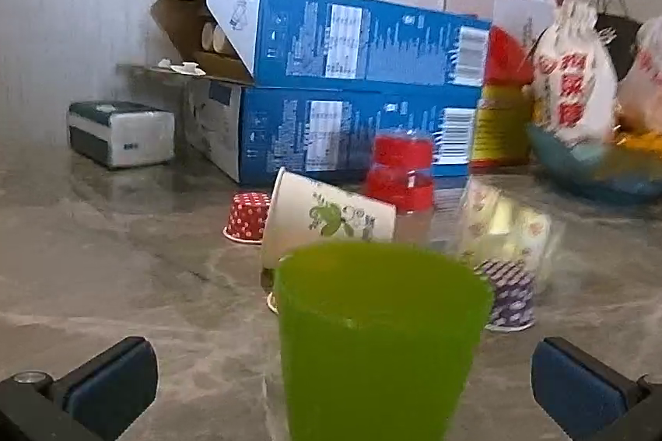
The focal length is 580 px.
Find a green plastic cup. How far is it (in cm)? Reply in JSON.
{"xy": [378, 370], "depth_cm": 16.1}
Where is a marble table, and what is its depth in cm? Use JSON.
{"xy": [94, 281], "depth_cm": 34.0}
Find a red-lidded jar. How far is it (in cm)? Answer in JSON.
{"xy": [404, 177], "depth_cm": 52.7}
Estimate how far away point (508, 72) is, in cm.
74.3
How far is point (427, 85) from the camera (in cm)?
64.7
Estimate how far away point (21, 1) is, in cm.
61.3
